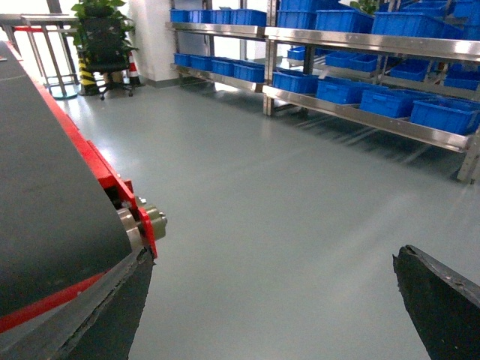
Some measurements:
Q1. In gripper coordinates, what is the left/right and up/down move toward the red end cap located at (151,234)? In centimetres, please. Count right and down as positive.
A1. -16.7, 24.3

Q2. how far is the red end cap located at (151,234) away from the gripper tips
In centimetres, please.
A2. 42.3

